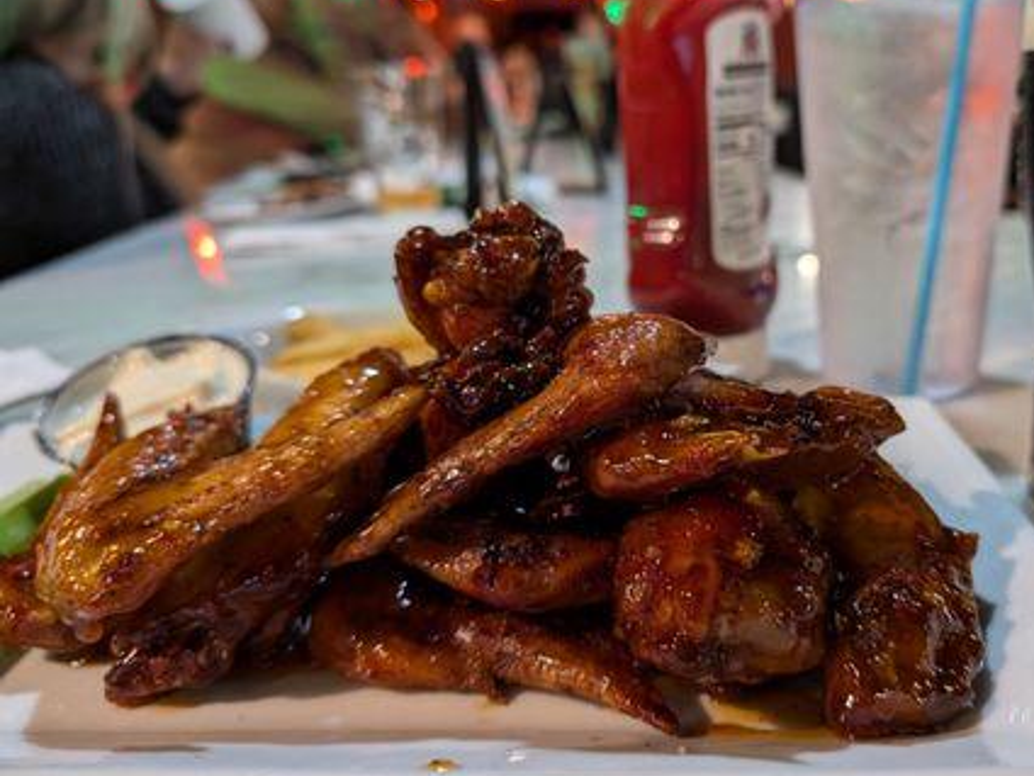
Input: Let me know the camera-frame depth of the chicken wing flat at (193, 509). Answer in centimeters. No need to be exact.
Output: 32 cm
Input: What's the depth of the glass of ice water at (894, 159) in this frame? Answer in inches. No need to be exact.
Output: 19 in
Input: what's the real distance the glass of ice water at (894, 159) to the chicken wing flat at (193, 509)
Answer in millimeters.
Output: 271 mm
